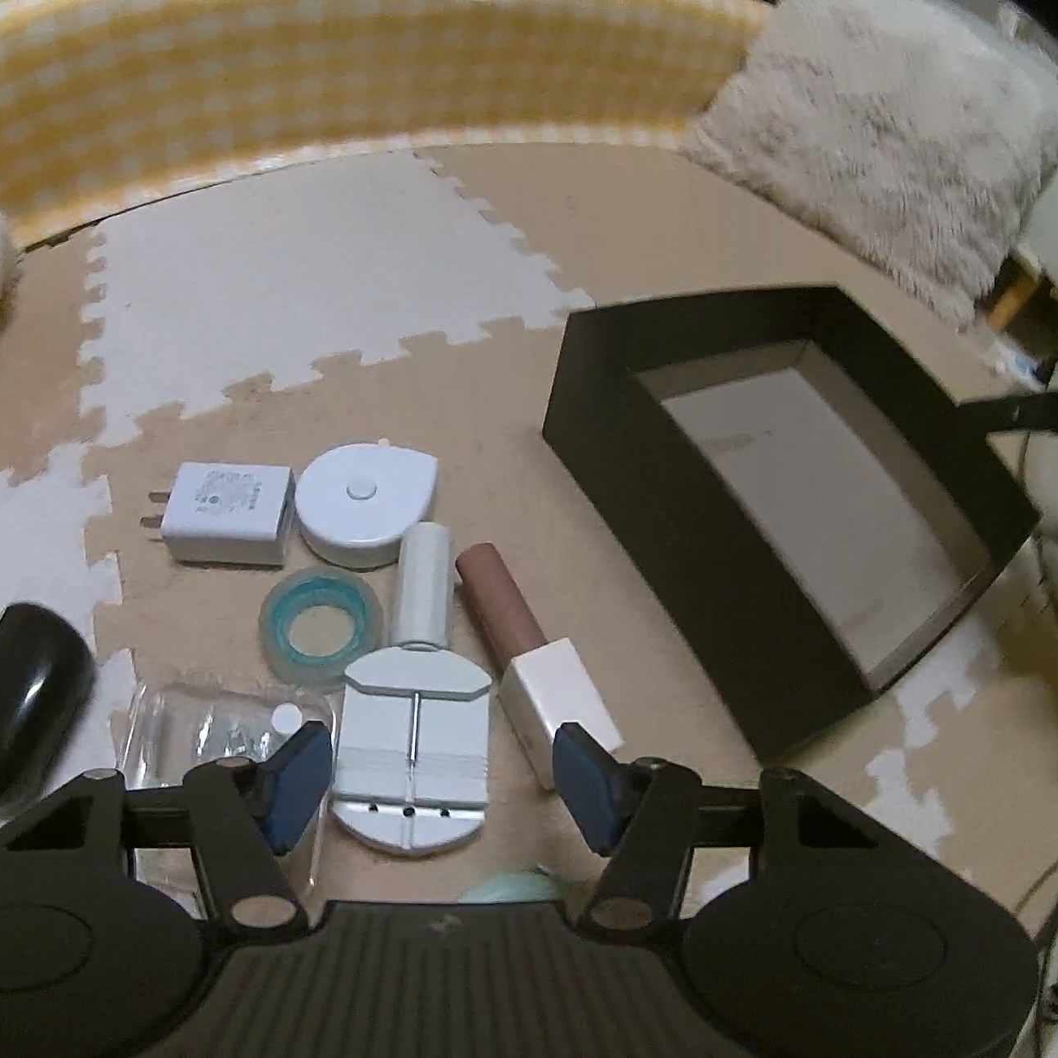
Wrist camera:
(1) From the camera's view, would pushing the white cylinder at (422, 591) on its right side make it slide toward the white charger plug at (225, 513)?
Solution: Yes
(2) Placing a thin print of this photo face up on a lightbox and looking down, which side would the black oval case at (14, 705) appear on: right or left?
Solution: Left
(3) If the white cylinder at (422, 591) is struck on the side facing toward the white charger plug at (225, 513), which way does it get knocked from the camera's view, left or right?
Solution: Right
